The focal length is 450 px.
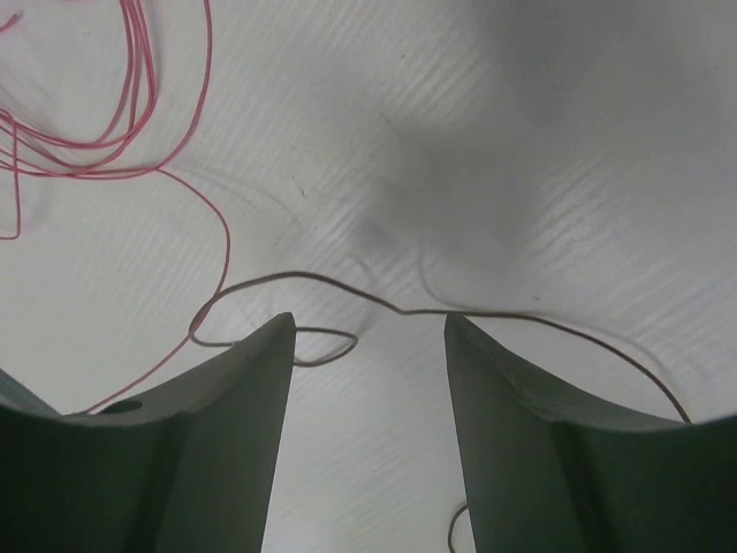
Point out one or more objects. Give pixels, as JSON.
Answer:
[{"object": "dark cable", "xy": [397, 308]}]

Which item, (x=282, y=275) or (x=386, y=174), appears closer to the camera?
(x=386, y=174)

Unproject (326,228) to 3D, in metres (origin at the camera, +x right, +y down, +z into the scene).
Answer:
(-0.020, -0.020, 0.188)

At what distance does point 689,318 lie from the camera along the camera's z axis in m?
0.176

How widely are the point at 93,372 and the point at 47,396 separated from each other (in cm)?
5.0

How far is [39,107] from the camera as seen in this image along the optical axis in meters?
0.189

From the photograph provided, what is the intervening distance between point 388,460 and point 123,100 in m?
0.210

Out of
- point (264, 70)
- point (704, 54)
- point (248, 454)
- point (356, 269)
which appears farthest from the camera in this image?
point (356, 269)

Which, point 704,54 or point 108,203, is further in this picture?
point 108,203

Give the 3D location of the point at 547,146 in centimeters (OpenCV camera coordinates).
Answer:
(6.2, -4.6, 15.9)

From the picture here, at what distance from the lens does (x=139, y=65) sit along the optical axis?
0.570ft

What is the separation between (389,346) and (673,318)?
0.383 ft

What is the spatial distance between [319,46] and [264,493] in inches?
5.72

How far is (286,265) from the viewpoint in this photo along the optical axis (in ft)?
0.653

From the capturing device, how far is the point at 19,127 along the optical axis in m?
0.195

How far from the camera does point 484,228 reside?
6.91 inches

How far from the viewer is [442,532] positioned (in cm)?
25.4

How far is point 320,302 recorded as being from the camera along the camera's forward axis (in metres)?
0.204
